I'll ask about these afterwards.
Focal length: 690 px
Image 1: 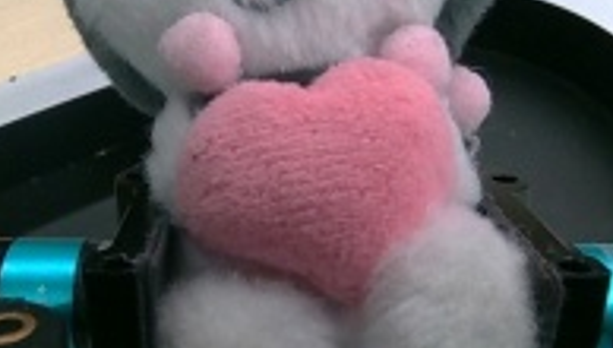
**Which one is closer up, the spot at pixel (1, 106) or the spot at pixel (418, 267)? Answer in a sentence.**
Measured from the camera, the closer of the spot at pixel (1, 106) and the spot at pixel (418, 267) is the spot at pixel (418, 267).

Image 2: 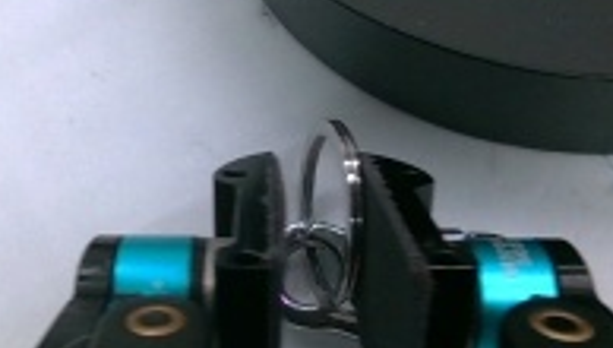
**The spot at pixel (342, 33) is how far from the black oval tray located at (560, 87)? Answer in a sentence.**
A string stretched from the black oval tray located at (560, 87) to the spot at pixel (342, 33) would measure 3.5 cm.

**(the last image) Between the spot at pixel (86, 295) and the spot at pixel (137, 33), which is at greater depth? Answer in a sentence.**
Of the spot at pixel (86, 295) and the spot at pixel (137, 33), the more distant from the viewpoint is the spot at pixel (137, 33).

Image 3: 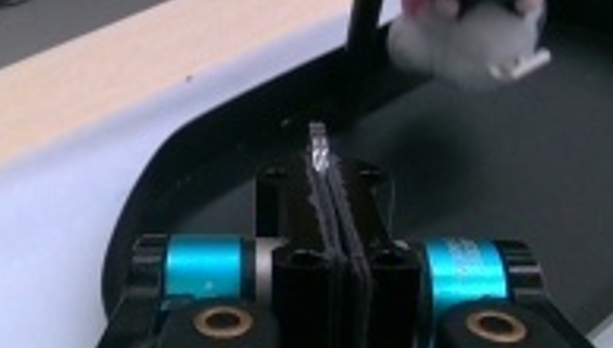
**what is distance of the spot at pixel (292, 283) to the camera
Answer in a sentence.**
The photo places the spot at pixel (292, 283) at a depth of 8.2 cm.

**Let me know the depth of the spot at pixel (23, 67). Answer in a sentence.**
From the look of it, the spot at pixel (23, 67) is 36.8 cm from the camera.

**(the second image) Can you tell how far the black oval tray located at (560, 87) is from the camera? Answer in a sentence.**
The photo places the black oval tray located at (560, 87) at a depth of 10.2 cm.

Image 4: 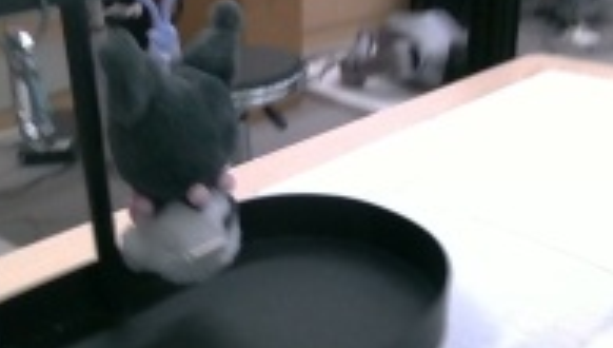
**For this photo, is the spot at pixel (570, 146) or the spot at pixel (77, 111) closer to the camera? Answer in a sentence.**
Of the spot at pixel (570, 146) and the spot at pixel (77, 111), the lower depth value goes to the spot at pixel (77, 111).

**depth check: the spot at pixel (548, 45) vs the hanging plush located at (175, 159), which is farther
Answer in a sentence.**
Of the spot at pixel (548, 45) and the hanging plush located at (175, 159), the camera is farther from the spot at pixel (548, 45).

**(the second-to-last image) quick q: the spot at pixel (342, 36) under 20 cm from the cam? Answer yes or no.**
no

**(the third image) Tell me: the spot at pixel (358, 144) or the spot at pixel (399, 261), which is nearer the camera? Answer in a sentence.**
Between the spot at pixel (358, 144) and the spot at pixel (399, 261), the lens is nearest to the spot at pixel (399, 261).

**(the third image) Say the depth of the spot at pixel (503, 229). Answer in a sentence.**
Along the camera's viewing axis, the spot at pixel (503, 229) is 28.8 cm out.

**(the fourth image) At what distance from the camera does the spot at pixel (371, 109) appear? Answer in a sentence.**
The estimated depth of the spot at pixel (371, 109) from the camera is 255.6 cm.

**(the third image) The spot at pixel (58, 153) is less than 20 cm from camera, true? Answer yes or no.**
no

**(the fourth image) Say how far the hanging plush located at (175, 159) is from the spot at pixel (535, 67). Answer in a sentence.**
The vector from the hanging plush located at (175, 159) to the spot at pixel (535, 67) has a length of 62.5 cm.

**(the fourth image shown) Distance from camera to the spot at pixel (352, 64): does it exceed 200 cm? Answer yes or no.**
yes

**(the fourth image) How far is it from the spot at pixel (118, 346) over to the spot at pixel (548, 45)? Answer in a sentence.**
The actual distance between the spot at pixel (118, 346) and the spot at pixel (548, 45) is close to 342.2 cm.

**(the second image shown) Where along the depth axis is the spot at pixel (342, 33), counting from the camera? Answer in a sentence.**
From the look of it, the spot at pixel (342, 33) is 11.5 cm from the camera.

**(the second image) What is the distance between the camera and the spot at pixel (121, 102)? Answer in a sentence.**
From the lens, the spot at pixel (121, 102) is about 14.0 cm away.

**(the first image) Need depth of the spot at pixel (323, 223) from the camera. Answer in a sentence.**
The spot at pixel (323, 223) sits 7.4 cm from the camera.

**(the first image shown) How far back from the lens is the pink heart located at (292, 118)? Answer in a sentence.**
Along the camera's viewing axis, the pink heart located at (292, 118) is 7.6 cm out.

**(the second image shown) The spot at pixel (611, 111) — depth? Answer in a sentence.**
The spot at pixel (611, 111) is at a depth of 10.8 cm.

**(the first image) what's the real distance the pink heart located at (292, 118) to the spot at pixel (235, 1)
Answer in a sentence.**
A string stretched from the pink heart located at (292, 118) to the spot at pixel (235, 1) would measure 1.8 cm.

